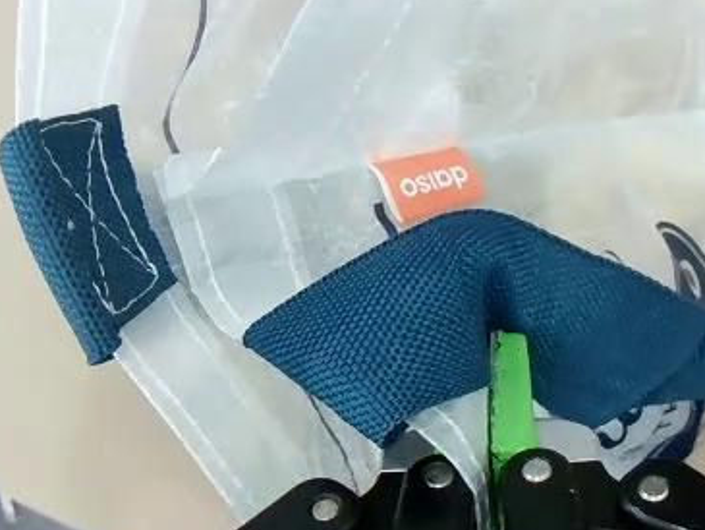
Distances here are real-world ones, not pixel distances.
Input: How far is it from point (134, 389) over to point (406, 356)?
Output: 17.1 inches
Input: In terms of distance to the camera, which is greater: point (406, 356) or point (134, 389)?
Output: point (134, 389)
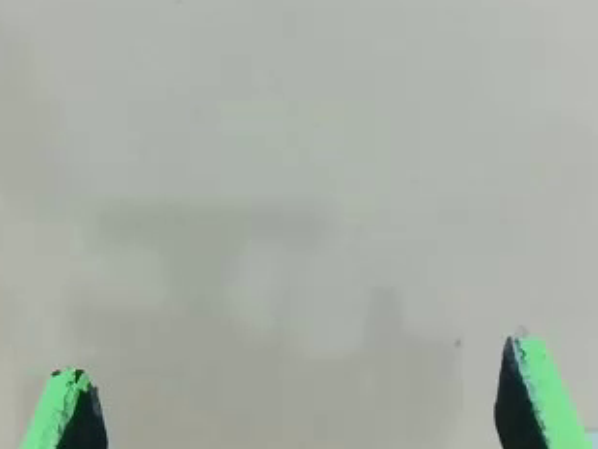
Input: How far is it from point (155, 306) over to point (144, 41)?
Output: 3.9 inches
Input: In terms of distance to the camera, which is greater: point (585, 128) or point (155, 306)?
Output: point (585, 128)
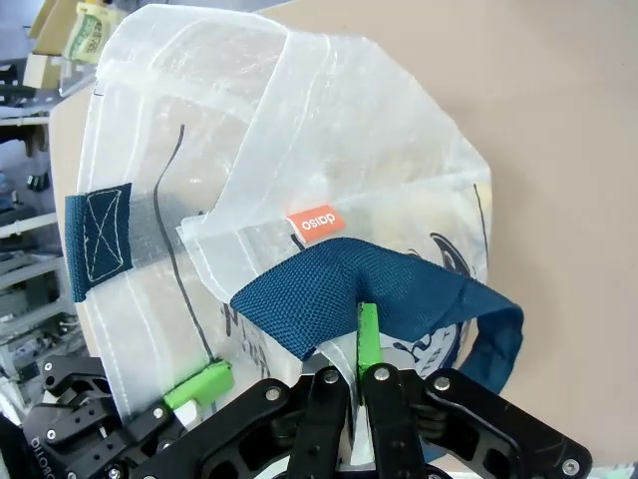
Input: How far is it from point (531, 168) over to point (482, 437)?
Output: 11.9 inches
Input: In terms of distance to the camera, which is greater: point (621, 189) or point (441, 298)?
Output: point (621, 189)
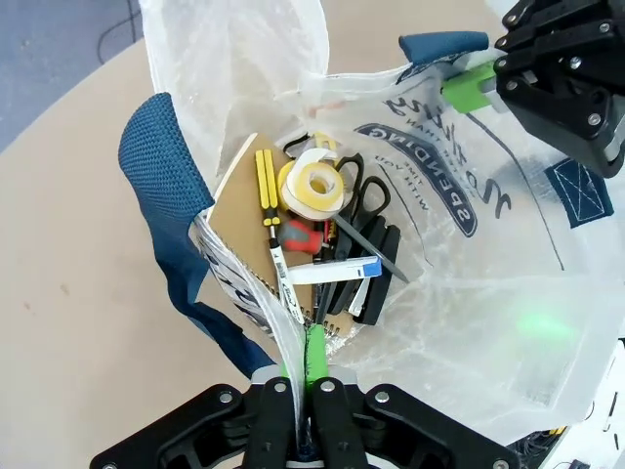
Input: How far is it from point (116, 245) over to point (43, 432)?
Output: 10.5 inches
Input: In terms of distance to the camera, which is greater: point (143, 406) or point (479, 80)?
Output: point (143, 406)
